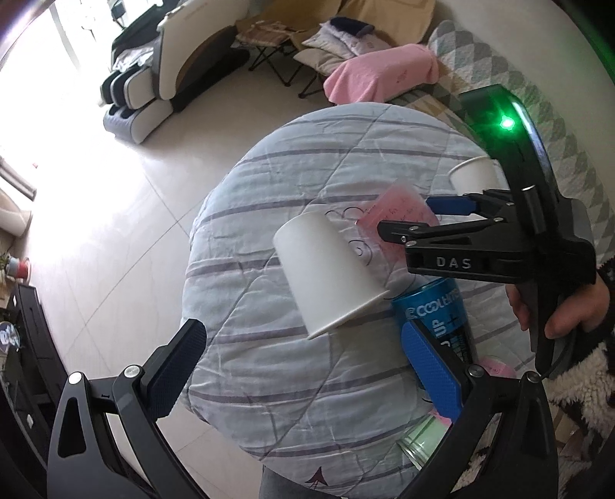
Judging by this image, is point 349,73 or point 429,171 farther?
point 349,73

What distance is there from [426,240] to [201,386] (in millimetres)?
226

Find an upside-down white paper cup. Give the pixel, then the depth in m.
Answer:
(326, 280), 0.158 m

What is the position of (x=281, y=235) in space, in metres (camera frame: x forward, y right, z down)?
(0.185, -0.016, -0.013)

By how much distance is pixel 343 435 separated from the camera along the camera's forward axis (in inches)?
6.87

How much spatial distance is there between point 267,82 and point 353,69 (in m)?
0.981

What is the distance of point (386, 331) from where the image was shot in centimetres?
20.9

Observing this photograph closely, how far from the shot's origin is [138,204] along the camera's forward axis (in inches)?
39.66

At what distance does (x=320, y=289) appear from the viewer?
0.157 meters

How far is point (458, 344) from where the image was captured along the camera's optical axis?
0.492 feet

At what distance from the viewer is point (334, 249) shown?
0.557 feet

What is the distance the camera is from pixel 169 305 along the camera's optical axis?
88.1 centimetres

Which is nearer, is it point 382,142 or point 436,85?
point 382,142

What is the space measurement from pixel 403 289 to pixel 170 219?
1.078 metres

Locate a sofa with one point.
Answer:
[557, 126]

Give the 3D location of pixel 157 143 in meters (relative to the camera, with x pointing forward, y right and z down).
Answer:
(1.118, -0.869, -0.656)

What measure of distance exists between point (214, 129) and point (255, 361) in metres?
1.334

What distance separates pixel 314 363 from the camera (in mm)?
196

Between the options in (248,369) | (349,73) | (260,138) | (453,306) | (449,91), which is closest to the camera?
(453,306)
